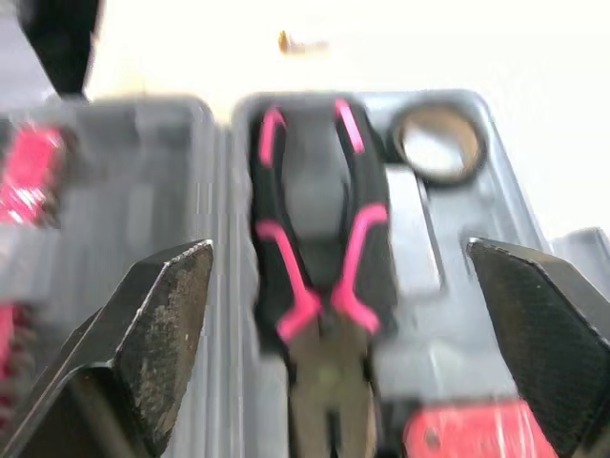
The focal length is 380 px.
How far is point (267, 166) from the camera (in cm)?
15.0
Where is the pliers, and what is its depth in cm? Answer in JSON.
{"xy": [327, 298], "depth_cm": 13.2}
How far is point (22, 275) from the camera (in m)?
0.139
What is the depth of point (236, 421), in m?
0.115
